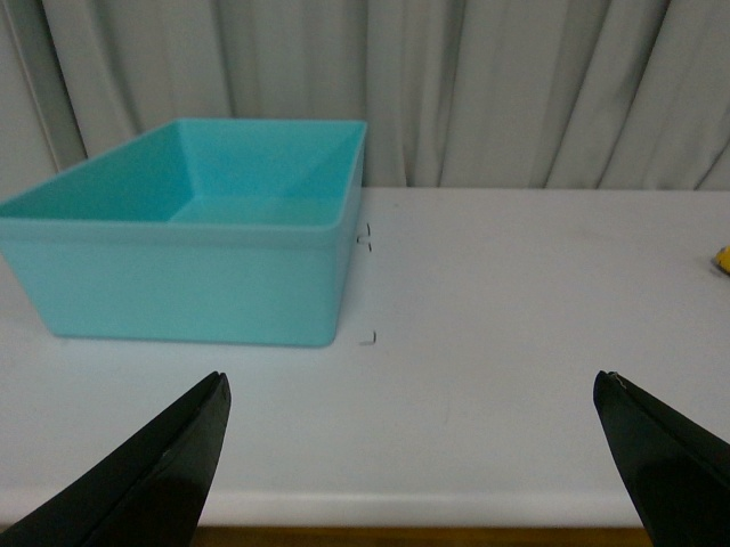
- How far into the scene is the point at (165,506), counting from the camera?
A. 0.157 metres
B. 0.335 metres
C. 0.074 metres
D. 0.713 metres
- C. 0.074 metres
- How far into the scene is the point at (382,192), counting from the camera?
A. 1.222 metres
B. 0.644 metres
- B. 0.644 metres
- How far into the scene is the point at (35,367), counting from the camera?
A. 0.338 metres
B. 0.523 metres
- A. 0.338 metres
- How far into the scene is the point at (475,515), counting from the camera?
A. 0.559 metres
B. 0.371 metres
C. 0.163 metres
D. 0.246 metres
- D. 0.246 metres
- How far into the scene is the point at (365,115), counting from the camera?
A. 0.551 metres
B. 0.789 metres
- A. 0.551 metres
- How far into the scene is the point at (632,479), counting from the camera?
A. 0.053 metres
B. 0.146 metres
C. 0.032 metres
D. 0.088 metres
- D. 0.088 metres
